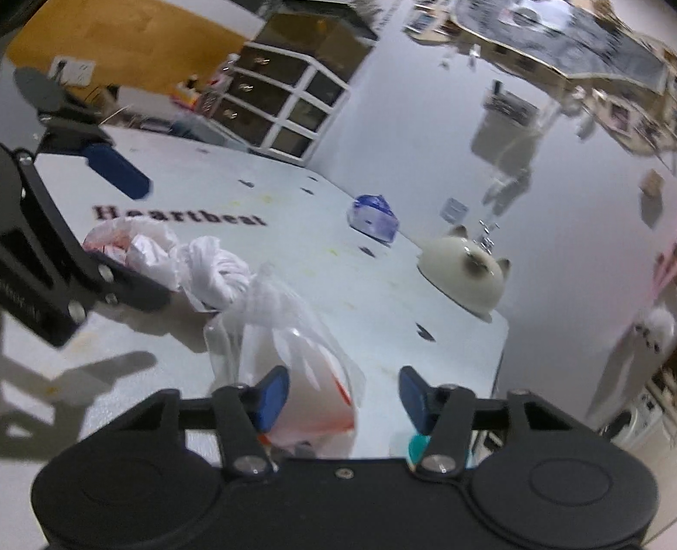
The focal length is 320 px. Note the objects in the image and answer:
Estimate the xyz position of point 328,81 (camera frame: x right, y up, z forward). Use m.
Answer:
(-0.032, 0.551, 0.796)

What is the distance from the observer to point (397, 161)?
2.686 feet

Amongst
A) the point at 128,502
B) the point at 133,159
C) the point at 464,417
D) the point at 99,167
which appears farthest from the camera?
the point at 133,159

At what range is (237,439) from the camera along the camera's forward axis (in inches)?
2.49

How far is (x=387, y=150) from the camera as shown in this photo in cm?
83.1

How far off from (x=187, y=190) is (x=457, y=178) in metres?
0.623

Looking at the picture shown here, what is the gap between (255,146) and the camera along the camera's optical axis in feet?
2.577

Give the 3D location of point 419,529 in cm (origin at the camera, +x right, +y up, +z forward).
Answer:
(1.2, -3.9, 3.7)

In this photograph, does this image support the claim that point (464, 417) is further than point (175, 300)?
No

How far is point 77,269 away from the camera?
8.7 centimetres

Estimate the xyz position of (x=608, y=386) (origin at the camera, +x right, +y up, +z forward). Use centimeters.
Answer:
(65.1, -25.7, 53.3)

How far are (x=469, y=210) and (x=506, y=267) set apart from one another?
8.89 inches

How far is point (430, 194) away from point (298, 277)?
56.1 centimetres

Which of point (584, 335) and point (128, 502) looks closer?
point (128, 502)

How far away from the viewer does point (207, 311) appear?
0.179m

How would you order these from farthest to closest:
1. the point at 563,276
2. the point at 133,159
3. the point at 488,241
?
the point at 563,276 > the point at 488,241 > the point at 133,159

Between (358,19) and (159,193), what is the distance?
778 millimetres

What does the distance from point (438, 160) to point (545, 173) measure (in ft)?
0.895

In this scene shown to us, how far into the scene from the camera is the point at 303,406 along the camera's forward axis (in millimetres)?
128

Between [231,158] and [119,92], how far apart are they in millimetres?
529

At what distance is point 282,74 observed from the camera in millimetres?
735

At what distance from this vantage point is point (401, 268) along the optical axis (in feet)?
1.817
